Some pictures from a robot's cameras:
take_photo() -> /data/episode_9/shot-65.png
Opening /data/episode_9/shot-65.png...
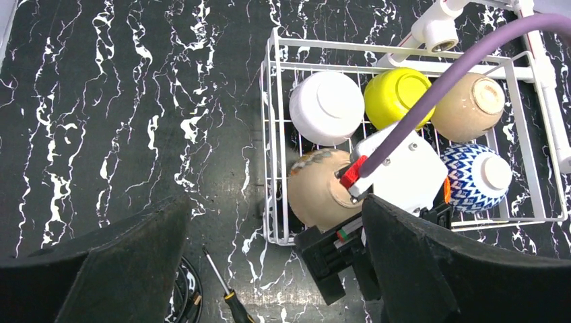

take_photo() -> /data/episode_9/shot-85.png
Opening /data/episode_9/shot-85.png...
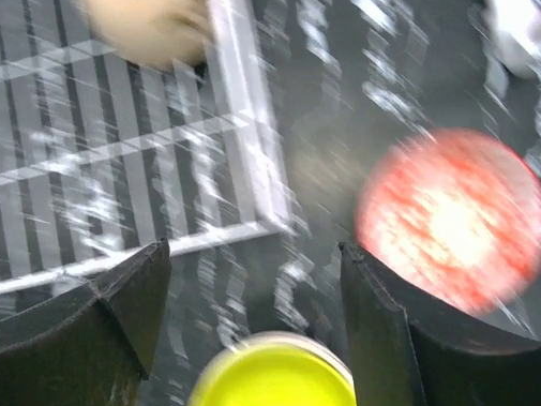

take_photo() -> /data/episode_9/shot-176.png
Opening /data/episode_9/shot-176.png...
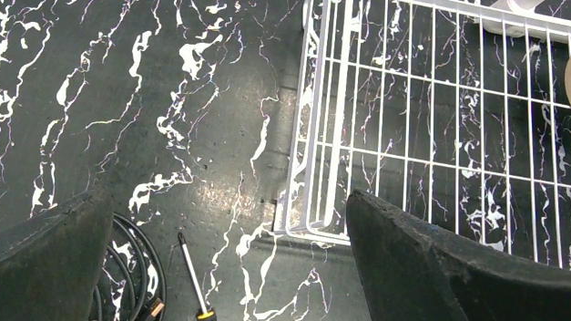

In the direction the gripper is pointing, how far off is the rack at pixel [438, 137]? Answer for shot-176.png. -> The approach depth from the fingertips to the rack at pixel [438, 137] is about 19.8 centimetres.
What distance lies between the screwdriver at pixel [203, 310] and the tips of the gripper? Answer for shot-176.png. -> The distance separating the screwdriver at pixel [203, 310] from the fingertips is 22.9 centimetres.
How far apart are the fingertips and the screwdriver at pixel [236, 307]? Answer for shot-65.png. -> From the end effector fingertips to the screwdriver at pixel [236, 307] it is 30.8 centimetres.
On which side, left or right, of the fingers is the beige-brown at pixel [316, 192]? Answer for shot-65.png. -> To grasp the beige-brown at pixel [316, 192], the jaws have to slide right.
